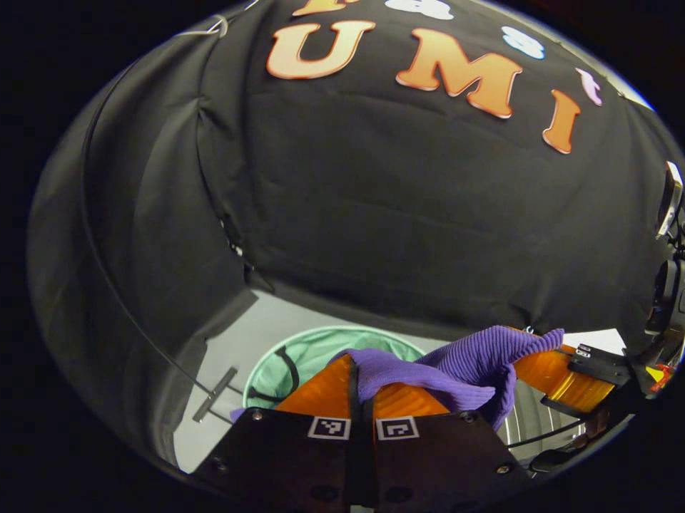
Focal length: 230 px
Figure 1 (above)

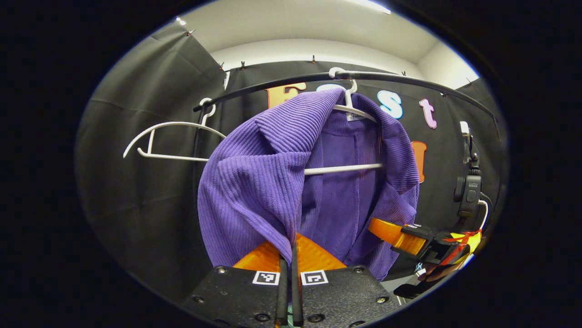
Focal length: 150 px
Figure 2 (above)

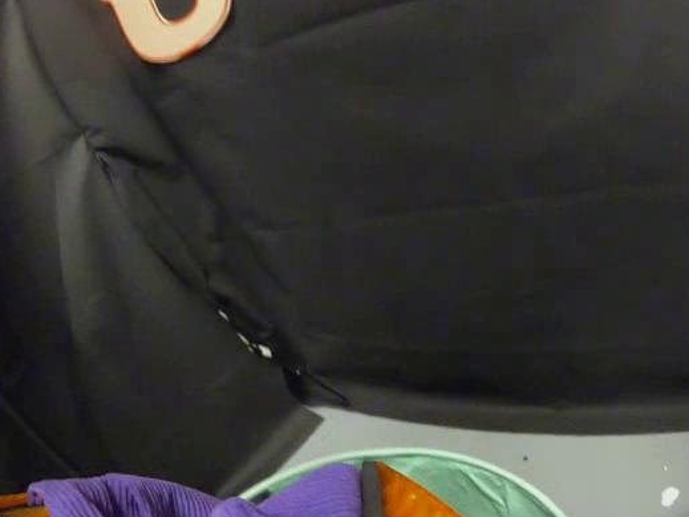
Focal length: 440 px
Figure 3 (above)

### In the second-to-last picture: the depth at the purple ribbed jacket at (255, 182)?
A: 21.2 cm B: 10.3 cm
B

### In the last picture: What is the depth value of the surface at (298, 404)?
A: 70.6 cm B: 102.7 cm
B

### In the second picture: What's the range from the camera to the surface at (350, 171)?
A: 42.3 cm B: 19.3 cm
B

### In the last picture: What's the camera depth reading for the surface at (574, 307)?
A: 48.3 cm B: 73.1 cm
B

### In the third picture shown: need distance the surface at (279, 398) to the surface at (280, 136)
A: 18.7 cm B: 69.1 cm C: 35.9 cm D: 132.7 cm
B

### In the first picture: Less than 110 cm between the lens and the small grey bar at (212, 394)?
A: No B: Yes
B

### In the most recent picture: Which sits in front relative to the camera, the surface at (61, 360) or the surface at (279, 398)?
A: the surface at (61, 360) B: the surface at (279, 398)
A

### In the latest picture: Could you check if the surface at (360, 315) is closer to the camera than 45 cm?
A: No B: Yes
A

